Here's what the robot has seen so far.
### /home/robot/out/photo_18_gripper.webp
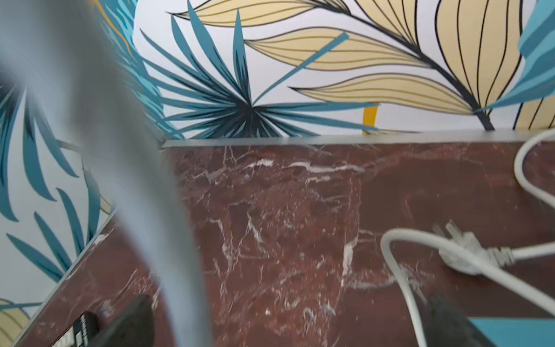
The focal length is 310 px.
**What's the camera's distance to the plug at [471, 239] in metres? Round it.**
0.29 meters

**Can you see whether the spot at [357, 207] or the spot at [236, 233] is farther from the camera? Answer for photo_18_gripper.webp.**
The spot at [236, 233]

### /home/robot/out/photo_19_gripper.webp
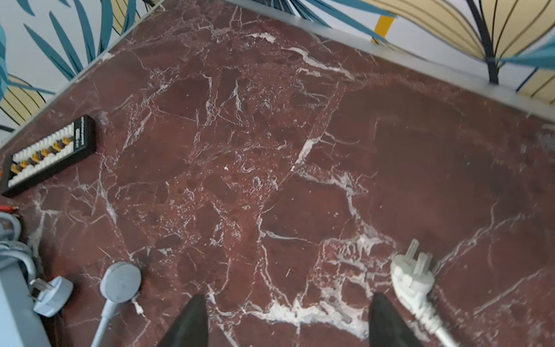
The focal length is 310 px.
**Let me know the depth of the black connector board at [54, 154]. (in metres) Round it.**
0.48 meters

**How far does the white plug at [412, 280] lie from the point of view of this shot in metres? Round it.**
0.28 meters

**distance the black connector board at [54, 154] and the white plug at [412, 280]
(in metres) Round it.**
0.50 meters

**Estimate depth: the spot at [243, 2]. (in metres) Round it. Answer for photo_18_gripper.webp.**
0.40 meters

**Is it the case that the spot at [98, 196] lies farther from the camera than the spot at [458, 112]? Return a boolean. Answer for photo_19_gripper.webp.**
True

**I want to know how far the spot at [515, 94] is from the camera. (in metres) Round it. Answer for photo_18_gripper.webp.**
0.35 meters

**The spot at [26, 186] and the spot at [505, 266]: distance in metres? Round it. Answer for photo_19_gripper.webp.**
0.61 meters

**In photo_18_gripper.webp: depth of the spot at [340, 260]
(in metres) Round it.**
0.36 meters

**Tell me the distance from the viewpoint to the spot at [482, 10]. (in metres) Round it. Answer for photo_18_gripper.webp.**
0.30 meters

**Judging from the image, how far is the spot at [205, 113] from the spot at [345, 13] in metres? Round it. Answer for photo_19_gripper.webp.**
0.25 meters

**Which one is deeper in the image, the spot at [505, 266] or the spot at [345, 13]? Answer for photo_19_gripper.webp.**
The spot at [345, 13]

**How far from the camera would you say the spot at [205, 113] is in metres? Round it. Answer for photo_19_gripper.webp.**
0.45 meters

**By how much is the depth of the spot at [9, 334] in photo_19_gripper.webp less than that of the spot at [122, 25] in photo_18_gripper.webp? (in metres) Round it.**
0.18 meters

